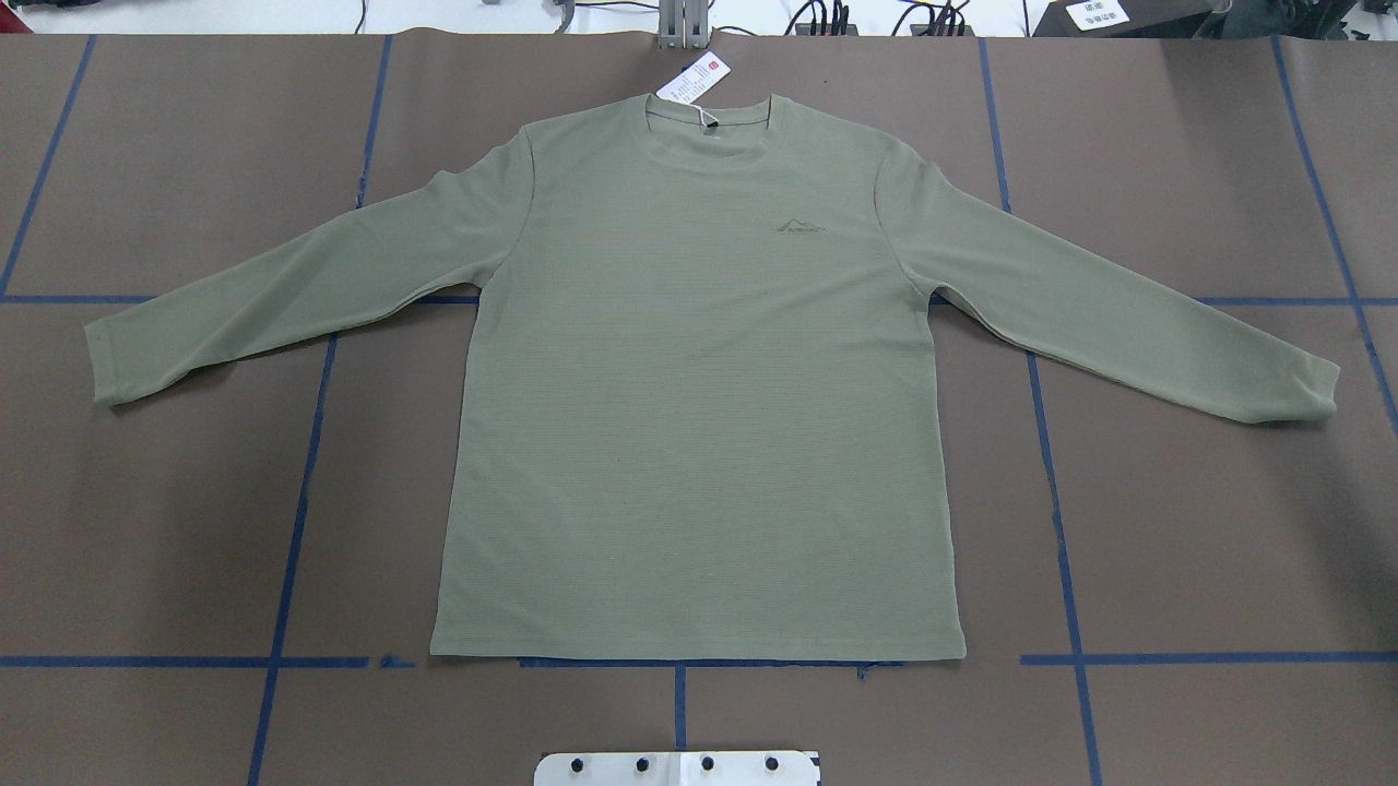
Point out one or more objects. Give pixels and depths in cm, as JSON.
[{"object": "olive green long-sleeve shirt", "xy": [700, 409], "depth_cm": 85.2}, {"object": "aluminium frame post", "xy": [683, 23], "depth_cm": 98.7}, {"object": "black labelled box", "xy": [1077, 19], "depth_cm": 110.4}, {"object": "white paper hang tag", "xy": [697, 78], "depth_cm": 101.3}]
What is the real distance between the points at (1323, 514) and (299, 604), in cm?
107.9
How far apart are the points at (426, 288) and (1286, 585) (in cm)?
98.2
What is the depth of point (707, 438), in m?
0.835
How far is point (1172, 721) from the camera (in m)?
0.743
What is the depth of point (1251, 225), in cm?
94.1
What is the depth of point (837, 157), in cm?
97.3
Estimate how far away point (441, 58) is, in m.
1.023
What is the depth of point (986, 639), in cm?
76.7
